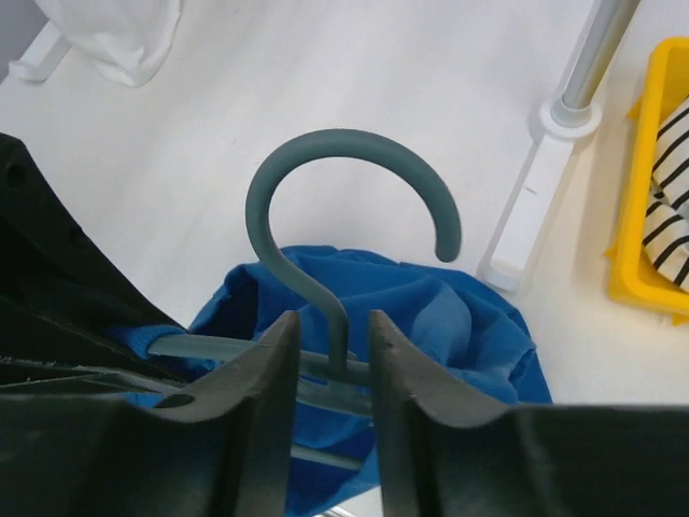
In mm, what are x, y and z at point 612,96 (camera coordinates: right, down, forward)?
(272, -169, 424)

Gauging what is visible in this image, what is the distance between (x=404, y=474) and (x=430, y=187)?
68mm

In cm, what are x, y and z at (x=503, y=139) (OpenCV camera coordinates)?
(16.1, -12.4, 42.5)

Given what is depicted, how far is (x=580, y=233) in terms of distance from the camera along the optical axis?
0.383 metres

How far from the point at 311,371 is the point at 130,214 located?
0.381 m

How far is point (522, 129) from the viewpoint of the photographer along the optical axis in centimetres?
42.6

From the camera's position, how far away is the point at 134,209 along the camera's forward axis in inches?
17.95

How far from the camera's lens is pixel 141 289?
42.3 cm

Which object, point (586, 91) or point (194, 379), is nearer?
point (194, 379)

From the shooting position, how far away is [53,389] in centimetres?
15.4

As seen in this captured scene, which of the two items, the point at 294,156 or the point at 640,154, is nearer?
the point at 294,156

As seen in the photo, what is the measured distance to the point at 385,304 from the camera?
12.51 inches

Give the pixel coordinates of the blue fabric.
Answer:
(432,312)

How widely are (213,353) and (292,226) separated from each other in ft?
0.870

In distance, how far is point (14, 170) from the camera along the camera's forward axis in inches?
5.12

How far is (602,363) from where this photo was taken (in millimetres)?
343

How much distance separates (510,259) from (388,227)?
0.379 ft

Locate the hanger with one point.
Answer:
[342, 144]

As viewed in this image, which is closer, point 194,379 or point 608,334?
point 194,379
